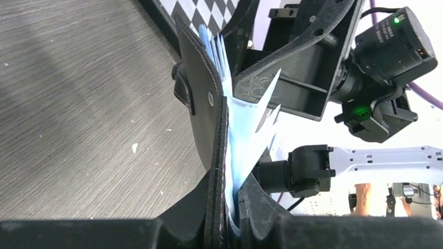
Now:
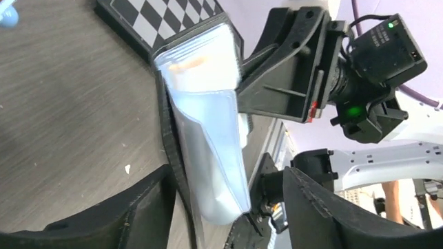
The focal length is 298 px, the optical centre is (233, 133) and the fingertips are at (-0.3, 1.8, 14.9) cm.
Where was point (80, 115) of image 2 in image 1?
[91, 84]
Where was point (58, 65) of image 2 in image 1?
[71, 23]
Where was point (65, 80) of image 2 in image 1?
[78, 41]
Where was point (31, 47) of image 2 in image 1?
out of view
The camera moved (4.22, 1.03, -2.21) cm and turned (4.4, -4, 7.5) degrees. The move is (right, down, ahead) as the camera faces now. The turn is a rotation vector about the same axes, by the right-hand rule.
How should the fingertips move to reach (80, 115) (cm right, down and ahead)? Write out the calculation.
In image 1: (91, 84)
Lens distortion: small
Without the rotation = (91, 84) rotated by (-4.4, 4, -7.5) degrees = (113, 125)
Parallax in x = 113 − 80 = 33 px
Pixels from centre = 113 − 233 = -120 px
Depth = (focal length × move right − pixels from centre × move ahead) ÷ parallax = (298 × 4.22 − (-120) × (-2.21)) ÷ 33 = (1257.56 − 265.2) ÷ 33 = 992.36 ÷ 33 = 30.1 cm
Right of the camera = (x − centre x) × depth ÷ focal length = (80 − 233) × 30.1 ÷ 298 = -15.5 cm
Down from the camera = (y − centre y) × depth ÷ focal length = (115 − 133) × 30.1 ÷ 298 = -1.8 cm
From the fingertips = (right, down, depth) − fingertips = (-15.5, -1.8, 30.1) − (-0.3, 1.8, 14.9) = (-15.2, -3.6, 15.2) cm
Between the fingers? no
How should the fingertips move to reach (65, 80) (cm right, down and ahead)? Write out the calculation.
In image 1: (78, 41)
Lens distortion: small
Without the rotation = (78, 41) rotated by (-4.4, 4, -7.5) degrees = (97, 87)
Parallax in x = 97 − 65 = 32 px
Pixels from centre = 97 − 233 = -136 px
Depth = (focal length × move right − pixels from centre × move ahead) ÷ parallax = (298 × 4.22 − (-136) × (-2.21)) ÷ 32 = (1257.56 − 300.56) ÷ 32 = 957 ÷ 32 = 29.9 cm
Right of the camera = (x − centre x) × depth ÷ focal length = (65 − 233) × 29.9 ÷ 298 = -16.9 cm
Down from the camera = (y − centre y) × depth ÷ focal length = (80 − 133) × 29.9 ÷ 298 = -5.3 cm
From the fingertips = (right, down, depth) − fingertips = (-16.9, -5.3, 29.9) − (-0.3, 1.8, 14.9) = (-16.6, -7.1, 15.0) cm
Between the fingers? no
